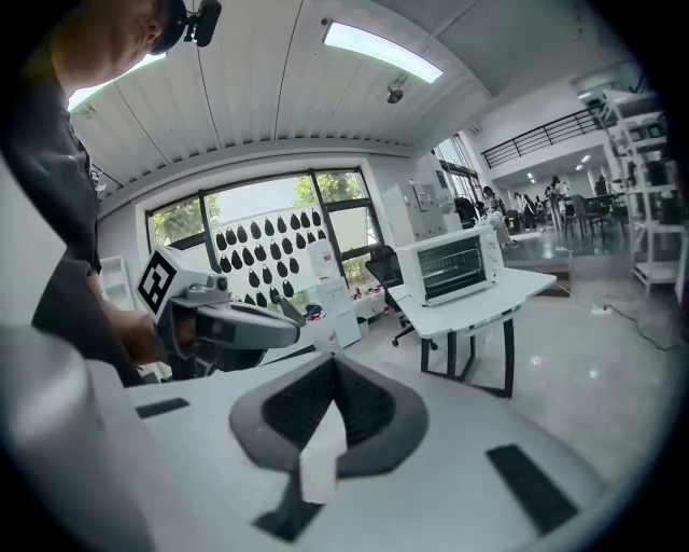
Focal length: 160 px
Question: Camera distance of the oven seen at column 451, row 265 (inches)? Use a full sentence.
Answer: Along the camera's viewing axis, the oven seen at column 451, row 265 is 25.4 in out.

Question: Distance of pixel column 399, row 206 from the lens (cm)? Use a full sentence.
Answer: Relative to the camera, pixel column 399, row 206 sits at a depth of 222.6 cm.

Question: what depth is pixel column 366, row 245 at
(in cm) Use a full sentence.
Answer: Pixel column 366, row 245 is at a depth of 277.6 cm.

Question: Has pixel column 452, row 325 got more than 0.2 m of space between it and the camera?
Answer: yes

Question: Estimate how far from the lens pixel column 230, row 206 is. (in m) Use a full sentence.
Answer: The estimated depth of pixel column 230, row 206 from the camera is 2.007 m.

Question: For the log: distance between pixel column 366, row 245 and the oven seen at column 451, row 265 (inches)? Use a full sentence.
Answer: Pixel column 366, row 245 and the oven seen at column 451, row 265 are 86.0 in apart.

